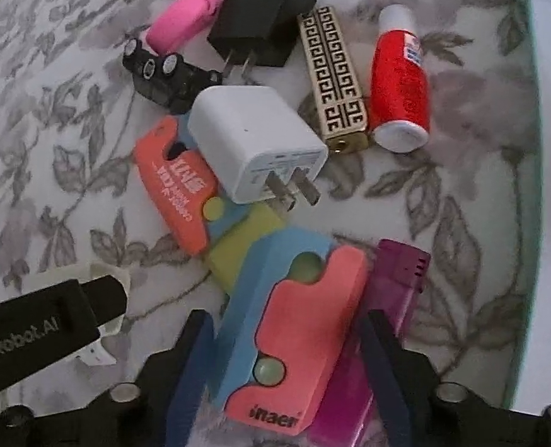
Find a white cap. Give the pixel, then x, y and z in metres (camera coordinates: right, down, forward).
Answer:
[396,19], at (0.055, -0.093, 0.153)

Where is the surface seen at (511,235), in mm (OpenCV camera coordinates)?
(89, 5, 127)

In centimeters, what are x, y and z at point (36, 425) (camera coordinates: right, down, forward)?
(-5.3, 4.5, 6.5)

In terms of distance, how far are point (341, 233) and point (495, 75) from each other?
0.102 m

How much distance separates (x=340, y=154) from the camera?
16.2cm

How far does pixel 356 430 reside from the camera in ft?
0.393

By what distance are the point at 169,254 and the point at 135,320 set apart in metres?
0.037

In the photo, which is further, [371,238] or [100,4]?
[100,4]

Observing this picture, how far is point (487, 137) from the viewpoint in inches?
5.53

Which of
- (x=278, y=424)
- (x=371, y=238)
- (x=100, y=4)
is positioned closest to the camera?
(x=278, y=424)

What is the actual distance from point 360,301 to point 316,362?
0.026m

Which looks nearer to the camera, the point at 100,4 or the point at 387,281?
the point at 387,281

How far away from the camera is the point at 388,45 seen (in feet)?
0.479

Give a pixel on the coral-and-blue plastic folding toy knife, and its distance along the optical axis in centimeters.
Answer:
(296, 328), 12.5 centimeters

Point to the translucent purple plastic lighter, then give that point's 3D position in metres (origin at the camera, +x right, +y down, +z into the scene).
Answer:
(394, 278), at (0.041, 0.019, 0.130)

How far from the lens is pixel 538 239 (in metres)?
0.099

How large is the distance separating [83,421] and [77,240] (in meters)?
0.166

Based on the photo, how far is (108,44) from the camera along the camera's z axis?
0.826 feet

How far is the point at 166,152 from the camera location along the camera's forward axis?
6.87 inches

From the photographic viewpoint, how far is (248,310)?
0.408ft
